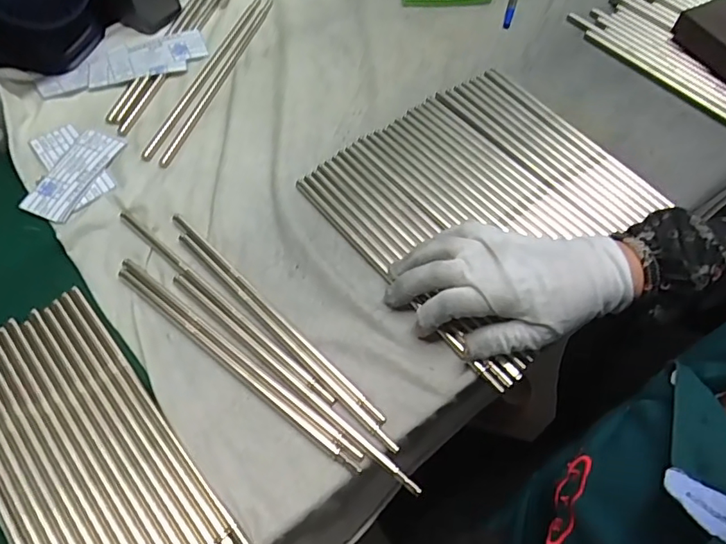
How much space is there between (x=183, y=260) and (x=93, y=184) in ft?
0.39

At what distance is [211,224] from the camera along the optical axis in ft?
1.37

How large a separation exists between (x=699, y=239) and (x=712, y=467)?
0.19m

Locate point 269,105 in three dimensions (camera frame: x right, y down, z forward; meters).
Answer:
(-0.089, -0.158, 0.482)

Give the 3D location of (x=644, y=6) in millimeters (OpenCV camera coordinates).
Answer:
(305, -288, 550)

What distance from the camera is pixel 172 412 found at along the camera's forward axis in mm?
347

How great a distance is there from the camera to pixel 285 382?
1.157ft

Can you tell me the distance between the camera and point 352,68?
1.685ft

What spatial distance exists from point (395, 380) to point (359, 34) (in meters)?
0.37

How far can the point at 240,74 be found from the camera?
504 mm

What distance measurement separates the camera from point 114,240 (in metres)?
0.41

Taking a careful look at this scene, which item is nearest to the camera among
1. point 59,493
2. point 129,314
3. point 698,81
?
point 59,493

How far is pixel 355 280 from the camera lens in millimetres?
395

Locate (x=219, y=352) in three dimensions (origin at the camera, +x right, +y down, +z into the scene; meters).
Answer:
(-0.103, 0.058, 0.366)

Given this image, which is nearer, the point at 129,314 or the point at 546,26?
the point at 129,314

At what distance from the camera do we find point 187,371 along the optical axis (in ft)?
1.19

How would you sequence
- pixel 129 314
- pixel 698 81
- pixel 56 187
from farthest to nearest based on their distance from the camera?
pixel 698 81, pixel 56 187, pixel 129 314

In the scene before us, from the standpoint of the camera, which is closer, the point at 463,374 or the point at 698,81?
the point at 463,374

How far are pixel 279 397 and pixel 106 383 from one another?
0.12 metres

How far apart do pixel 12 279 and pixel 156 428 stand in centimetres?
17.6

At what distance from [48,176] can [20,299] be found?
12.2 cm

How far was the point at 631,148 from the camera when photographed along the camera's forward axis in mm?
467

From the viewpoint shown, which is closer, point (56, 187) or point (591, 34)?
point (56, 187)
